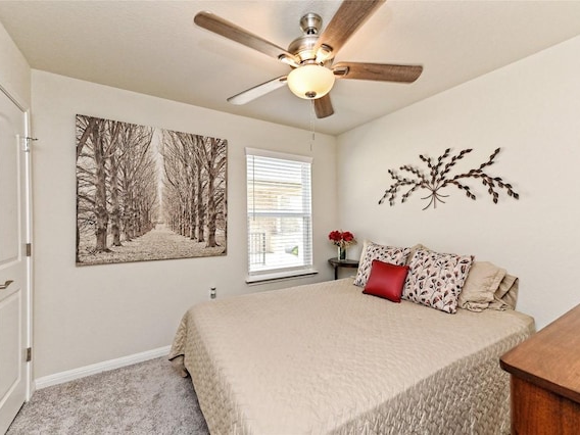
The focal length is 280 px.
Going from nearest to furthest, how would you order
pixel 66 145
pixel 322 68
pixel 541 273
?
pixel 322 68
pixel 541 273
pixel 66 145

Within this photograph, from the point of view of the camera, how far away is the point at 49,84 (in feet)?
7.57

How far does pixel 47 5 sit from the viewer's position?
1601mm

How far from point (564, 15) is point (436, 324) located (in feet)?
6.71

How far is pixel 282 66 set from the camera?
2167 mm

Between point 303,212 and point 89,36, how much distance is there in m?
2.61

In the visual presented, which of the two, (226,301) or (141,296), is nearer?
(226,301)

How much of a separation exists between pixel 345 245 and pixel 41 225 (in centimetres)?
305

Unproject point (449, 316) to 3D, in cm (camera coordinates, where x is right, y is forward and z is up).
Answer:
(111, 189, -69)

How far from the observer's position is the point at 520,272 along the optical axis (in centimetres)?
209

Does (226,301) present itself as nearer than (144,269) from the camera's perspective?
Yes

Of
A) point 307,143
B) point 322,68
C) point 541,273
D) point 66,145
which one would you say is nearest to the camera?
point 322,68

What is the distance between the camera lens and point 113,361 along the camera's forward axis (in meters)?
2.51

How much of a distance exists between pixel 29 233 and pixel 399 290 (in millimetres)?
2898

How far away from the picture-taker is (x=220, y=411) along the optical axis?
1.19 m

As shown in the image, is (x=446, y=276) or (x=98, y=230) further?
(x=98, y=230)

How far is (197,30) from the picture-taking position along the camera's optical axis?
1.78m

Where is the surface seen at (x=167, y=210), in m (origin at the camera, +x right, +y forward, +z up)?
(-1.20, 2.75, 0.06)

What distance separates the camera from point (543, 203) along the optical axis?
77.2 inches

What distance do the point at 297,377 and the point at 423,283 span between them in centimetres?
145

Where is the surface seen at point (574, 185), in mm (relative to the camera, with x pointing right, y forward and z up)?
(1947, 1828, 219)

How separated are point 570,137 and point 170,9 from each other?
2711mm

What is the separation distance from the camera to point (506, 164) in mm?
2149
